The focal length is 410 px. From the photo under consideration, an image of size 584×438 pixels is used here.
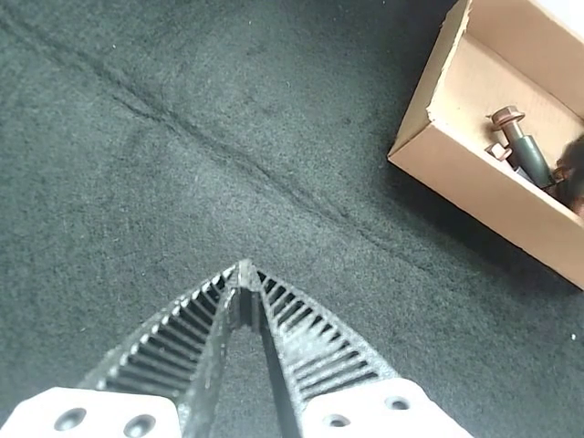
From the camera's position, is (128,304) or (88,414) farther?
(128,304)

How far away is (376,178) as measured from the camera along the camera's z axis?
0.694 ft

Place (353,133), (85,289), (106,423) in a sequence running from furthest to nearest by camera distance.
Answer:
(353,133) → (85,289) → (106,423)

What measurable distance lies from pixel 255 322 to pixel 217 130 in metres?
0.103

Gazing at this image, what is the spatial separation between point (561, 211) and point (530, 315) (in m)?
0.059

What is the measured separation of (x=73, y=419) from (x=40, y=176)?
0.113m

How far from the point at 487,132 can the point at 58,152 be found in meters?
0.231

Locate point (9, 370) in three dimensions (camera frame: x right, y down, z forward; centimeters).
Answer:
(-9.0, 4.8, 13.1)

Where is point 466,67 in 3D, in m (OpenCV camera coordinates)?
(0.115, -0.099, 0.272)

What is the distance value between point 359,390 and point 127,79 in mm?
163

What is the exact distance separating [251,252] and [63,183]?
76 millimetres

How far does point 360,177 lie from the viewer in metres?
0.208

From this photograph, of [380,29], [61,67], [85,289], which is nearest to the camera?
[85,289]

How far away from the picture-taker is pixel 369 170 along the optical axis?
8.34 inches

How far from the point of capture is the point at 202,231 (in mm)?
169

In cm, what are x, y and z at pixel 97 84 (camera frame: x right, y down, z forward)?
(-8.2, -5.7, 17.5)

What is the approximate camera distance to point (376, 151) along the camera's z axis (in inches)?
8.58

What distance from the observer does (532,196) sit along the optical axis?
19.5cm

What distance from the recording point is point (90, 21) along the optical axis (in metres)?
0.185

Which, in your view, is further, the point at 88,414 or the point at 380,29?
the point at 380,29

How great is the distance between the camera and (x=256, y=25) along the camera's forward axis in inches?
8.63

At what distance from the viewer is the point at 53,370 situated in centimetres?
13.5
